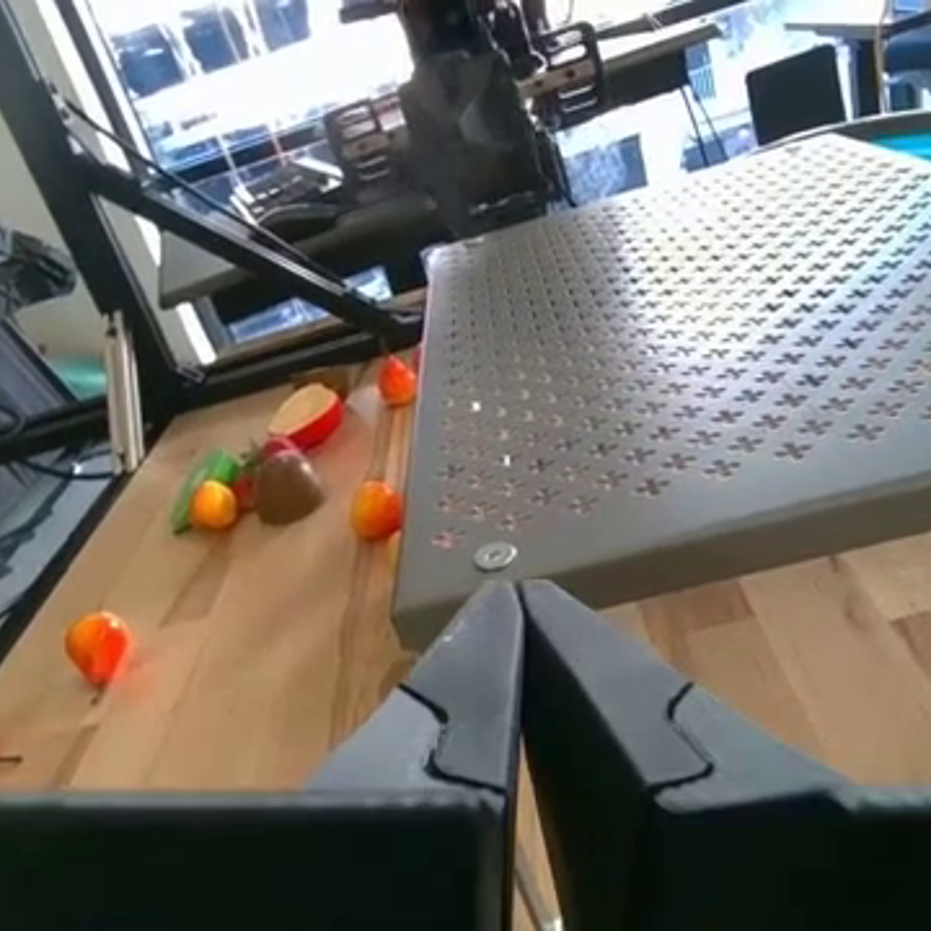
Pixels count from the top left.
forward end effector travel left to the fruit seen at (102, 637): 11 in
the fruit seen at (102, 637) alignment move from the gripper's centerline: 8 in left; 7 in down
